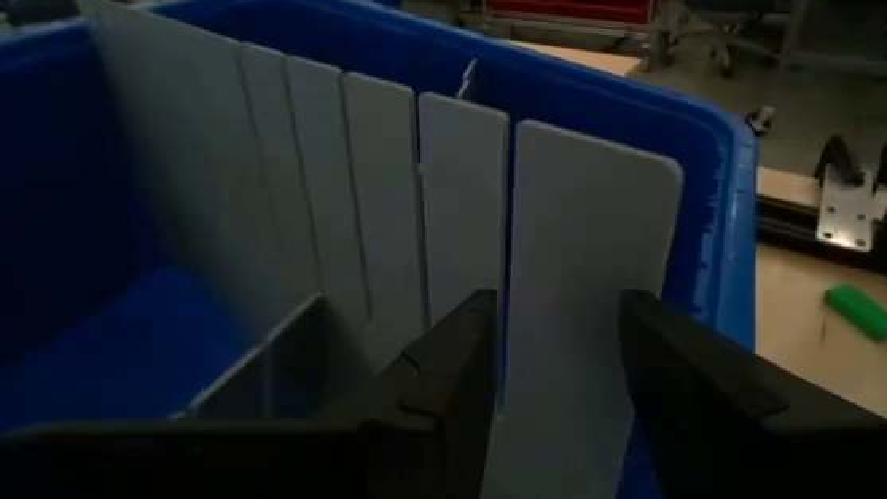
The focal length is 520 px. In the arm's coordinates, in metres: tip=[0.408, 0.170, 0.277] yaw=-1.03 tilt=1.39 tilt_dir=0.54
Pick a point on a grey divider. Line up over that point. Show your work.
Grey divider: pixel (574, 300)
Where the gripper would land: below the image
Gap right in the image ≈ 0.004 m
Gap up in the image ≈ 0.010 m
Image right, in the arm's axes = (cos(yaw), sin(yaw)) = (cos(-1.03), sin(-1.03)) = (0.515, -0.857)
Image up, in the arm's axes = (-sin(yaw), cos(yaw)) = (0.857, 0.515)
Move = gap right * image right + gap up * image up = 0.004 * (0.515, -0.857) + 0.010 * (0.857, 0.515) = (0.011, 0.002) m
Target = tip + move = (0.408, 0.170) + (0.011, 0.002) = (0.419, 0.172) m
Distance to move = sqrt(0.011^2 + 0.002^2) = 0.011 m
Lined up to begin with (within 0.02 m)? 0.011 < 0.02, so yes
